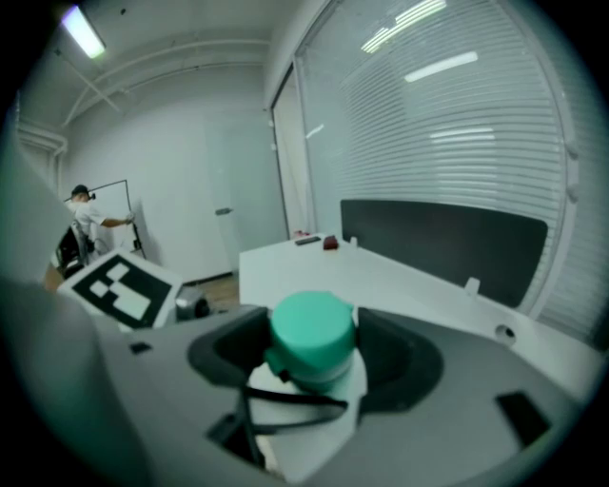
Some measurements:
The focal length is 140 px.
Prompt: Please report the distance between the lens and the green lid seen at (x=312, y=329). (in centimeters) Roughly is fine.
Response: 8 cm

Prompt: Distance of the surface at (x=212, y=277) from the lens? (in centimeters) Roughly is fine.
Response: 201 cm

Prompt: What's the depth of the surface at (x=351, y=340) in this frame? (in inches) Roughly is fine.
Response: 3 in

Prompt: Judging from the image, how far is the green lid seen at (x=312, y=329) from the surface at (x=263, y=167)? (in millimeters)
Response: 2122 mm

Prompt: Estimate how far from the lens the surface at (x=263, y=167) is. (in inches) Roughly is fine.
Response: 71 in

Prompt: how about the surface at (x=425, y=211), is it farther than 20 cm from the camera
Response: yes

